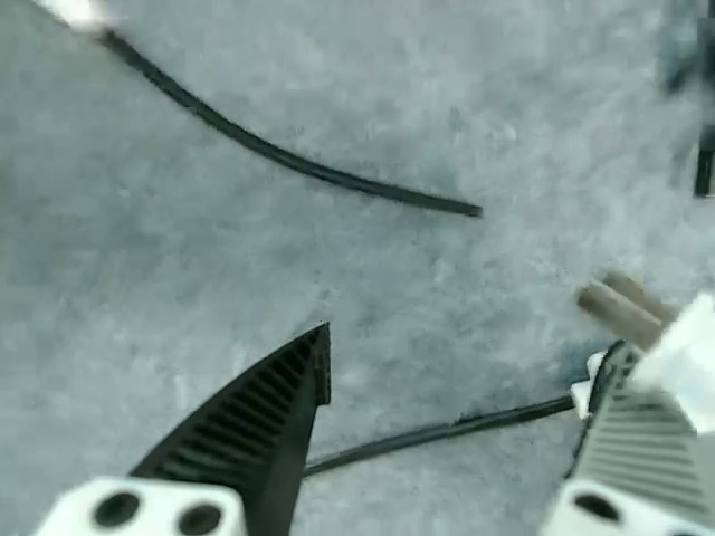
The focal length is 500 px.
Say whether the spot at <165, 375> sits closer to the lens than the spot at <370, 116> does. No.
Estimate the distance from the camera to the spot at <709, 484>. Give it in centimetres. Approximately 7.7 cm.
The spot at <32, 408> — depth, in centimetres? Approximately 19.4 cm.
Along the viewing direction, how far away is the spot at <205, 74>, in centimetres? Approximately 14.8 cm.
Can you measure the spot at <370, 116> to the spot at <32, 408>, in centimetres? Approximately 16.7 cm.
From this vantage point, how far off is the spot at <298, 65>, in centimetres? Approximately 14.6 cm.
